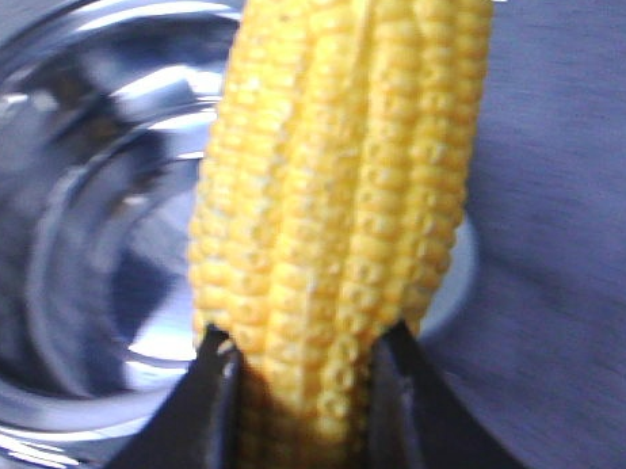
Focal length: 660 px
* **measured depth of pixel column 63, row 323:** 36.1 cm
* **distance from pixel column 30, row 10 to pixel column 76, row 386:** 38.0 cm
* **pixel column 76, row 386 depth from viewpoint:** 34.4 cm
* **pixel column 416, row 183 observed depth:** 9.3 cm
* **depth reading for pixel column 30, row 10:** 57.0 cm
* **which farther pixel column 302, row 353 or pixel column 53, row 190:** Pixel column 53, row 190
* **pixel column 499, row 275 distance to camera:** 36.9 cm
